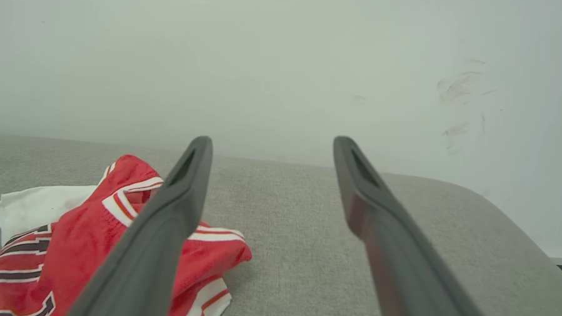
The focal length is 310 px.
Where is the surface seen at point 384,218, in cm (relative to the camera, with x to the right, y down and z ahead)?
(2.5, 1.4, 7.6)

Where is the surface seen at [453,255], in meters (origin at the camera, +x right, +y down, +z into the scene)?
(0.185, 0.105, 0.342)

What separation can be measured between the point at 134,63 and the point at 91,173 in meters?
0.305

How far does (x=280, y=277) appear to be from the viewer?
0.918 feet

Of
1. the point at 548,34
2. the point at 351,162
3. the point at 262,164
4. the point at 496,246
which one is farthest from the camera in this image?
the point at 548,34

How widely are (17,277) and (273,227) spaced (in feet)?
0.707

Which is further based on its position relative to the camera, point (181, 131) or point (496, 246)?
point (181, 131)

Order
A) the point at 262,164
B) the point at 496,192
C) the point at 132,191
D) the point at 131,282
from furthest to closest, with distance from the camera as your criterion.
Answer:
1. the point at 496,192
2. the point at 262,164
3. the point at 132,191
4. the point at 131,282

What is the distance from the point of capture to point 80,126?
2.167 feet

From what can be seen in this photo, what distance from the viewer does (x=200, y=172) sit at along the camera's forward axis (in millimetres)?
93

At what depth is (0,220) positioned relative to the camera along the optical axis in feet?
0.936

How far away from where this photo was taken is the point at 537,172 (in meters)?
0.689

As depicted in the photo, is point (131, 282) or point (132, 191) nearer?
point (131, 282)

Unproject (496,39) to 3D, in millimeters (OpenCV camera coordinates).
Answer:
(408, -225, 561)

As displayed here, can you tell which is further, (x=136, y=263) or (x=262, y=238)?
(x=262, y=238)

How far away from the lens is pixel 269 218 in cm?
34.5

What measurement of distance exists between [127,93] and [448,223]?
623 mm

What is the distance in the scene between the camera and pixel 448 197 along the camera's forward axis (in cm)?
45.5

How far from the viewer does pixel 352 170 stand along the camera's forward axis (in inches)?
3.50

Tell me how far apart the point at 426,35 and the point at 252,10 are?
331 millimetres

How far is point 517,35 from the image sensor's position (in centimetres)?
55.8

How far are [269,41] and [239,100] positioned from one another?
136 mm

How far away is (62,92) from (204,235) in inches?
23.71
